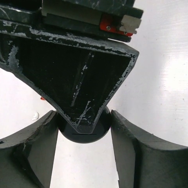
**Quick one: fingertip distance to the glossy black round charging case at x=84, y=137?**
Approximately 0.9 inches.

